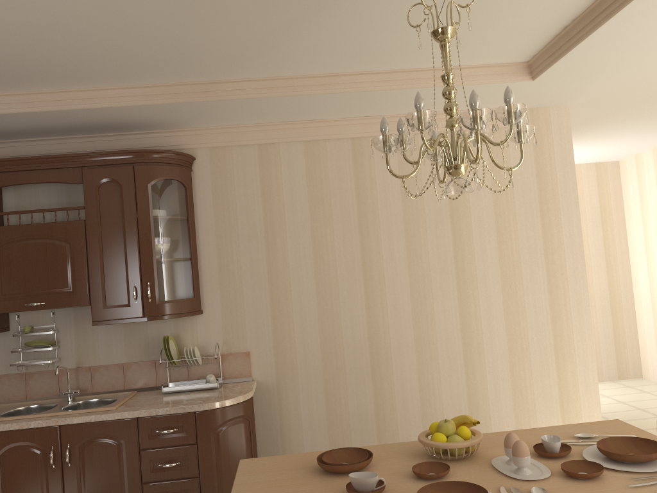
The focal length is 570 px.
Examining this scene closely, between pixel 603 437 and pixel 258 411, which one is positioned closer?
pixel 603 437

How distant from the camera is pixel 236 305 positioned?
371 cm

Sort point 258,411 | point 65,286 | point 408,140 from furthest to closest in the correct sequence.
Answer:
point 258,411
point 65,286
point 408,140

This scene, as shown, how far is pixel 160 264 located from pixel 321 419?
1.44 meters

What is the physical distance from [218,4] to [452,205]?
2.12m

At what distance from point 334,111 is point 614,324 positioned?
4.66m

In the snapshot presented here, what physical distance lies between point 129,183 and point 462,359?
7.88 ft

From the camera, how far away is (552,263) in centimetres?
387

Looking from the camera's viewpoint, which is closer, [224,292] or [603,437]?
[603,437]

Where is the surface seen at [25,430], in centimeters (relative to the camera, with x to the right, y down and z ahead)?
(-160, 97, 301)

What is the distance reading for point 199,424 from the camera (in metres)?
3.07

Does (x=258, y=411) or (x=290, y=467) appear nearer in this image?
(x=290, y=467)

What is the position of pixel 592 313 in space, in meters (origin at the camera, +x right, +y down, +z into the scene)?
(3.00, 0.76, 6.47)

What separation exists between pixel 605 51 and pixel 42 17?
267 centimetres

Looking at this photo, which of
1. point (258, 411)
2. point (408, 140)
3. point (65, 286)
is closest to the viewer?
point (408, 140)

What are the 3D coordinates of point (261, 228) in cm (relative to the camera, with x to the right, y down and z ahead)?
(-44, -12, 375)

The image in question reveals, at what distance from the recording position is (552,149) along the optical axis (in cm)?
391

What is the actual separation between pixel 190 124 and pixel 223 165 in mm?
328

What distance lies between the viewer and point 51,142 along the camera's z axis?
3660 mm

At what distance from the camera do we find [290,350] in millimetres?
3715

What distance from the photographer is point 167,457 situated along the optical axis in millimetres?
3048

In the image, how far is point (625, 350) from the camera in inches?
255

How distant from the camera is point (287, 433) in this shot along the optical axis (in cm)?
369
